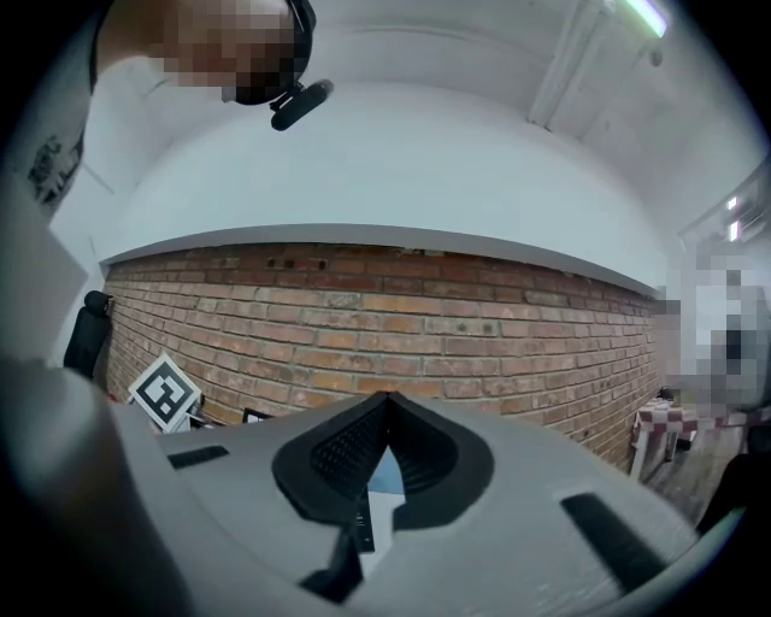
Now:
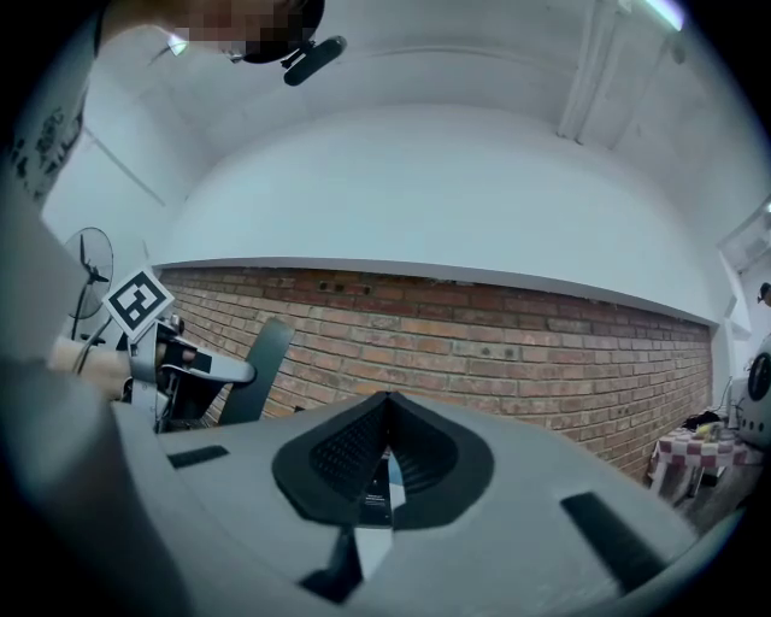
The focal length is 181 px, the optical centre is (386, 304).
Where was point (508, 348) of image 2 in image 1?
[487, 323]
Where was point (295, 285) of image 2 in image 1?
[240, 264]
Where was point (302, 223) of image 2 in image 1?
[249, 191]
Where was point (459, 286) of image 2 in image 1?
[428, 256]
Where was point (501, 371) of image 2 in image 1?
[481, 349]
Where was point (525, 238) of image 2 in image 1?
[499, 204]
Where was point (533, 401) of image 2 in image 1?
[517, 380]
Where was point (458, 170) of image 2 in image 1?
[426, 138]
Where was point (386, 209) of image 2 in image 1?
[344, 171]
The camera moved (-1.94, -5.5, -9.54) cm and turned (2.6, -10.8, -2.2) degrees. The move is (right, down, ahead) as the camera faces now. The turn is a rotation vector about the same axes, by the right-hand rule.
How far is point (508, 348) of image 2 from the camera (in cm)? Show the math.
In image 1: (487, 323)
Lens distortion: too large to triangulate
Estimated depth ≈ 53.7 cm
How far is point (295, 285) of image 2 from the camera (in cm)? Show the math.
In image 1: (240, 264)
Lens distortion: too large to triangulate
Estimated depth ≈ 76.5 cm
